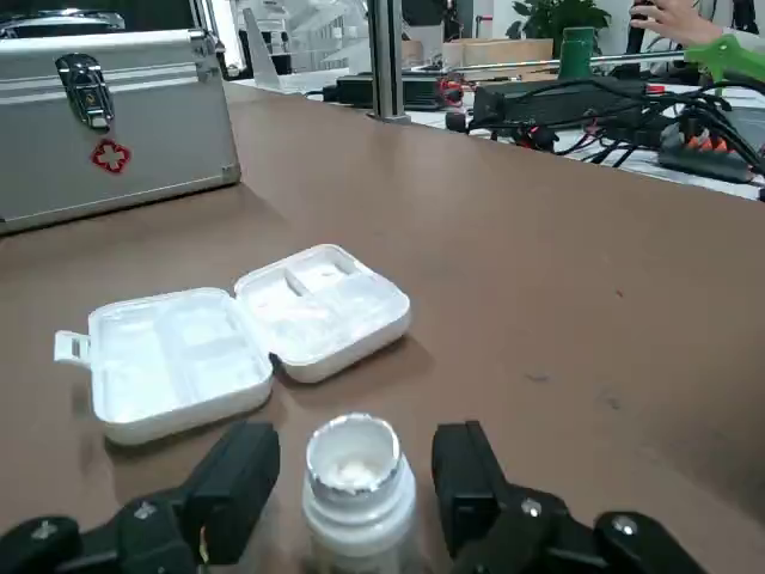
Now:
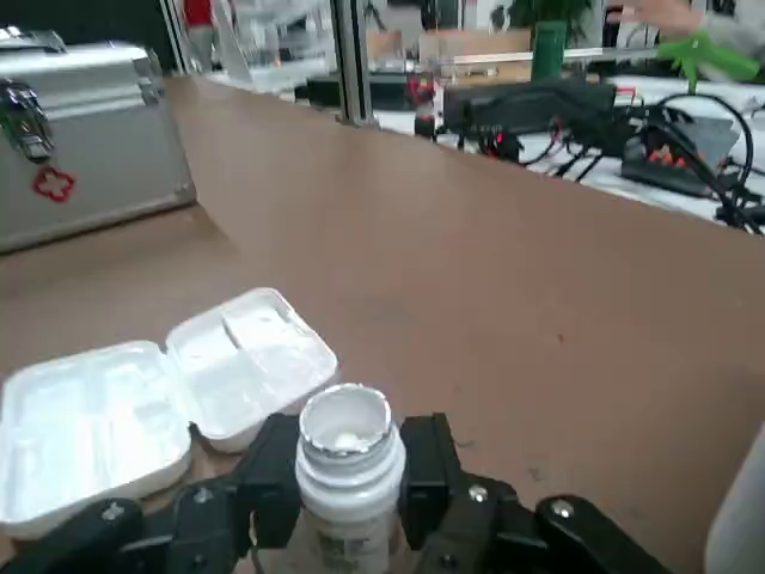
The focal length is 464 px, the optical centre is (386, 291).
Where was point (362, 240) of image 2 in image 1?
[409, 214]
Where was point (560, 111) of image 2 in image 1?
[595, 102]
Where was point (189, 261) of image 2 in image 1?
[240, 230]
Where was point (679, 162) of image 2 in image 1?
[720, 146]
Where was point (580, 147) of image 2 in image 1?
[612, 141]
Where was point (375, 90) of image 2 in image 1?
[406, 89]
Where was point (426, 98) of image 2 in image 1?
[455, 98]
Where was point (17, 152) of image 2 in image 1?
[80, 122]
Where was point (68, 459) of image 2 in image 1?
[155, 381]
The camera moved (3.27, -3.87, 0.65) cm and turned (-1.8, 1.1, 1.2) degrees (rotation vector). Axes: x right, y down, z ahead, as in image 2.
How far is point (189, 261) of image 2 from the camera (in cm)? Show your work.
Match in image 1: (240, 230)
Lens distortion: small
With the camera's turn undone = (240, 230) rotated by (1.8, -1.1, -1.2) degrees = (228, 218)
Shift in y = 218 − 261 = -43 px
Pixels from centre = 218 − 291 = -73 px
Depth = (focal length × move down − pixels from centre × move ahead) ÷ shift = (464 × (-3.87) − (-73) × 0.65) ÷ (-43) = (-1795.68 − (-47.45)) ÷ (-43) = -1748.23 ÷ (-43) = 40.7 cm
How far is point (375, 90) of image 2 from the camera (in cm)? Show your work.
Match in image 1: (406, 89)
Lens distortion: small
With the camera's turn undone = (406, 89) rotated by (1.8, -1.1, -1.2) degrees = (393, 71)
Shift in y = 71 − 90 = -19 px
Pixels from centre = 71 − 291 = -220 px
Depth = (focal length × move down − pixels from centre × move ahead) ÷ shift = (464 × (-3.87) − (-220) × 0.65) ÷ (-19) = (-1795.68 − (-143)) ÷ (-19) = -1652.68 ÷ (-19) = 87.0 cm
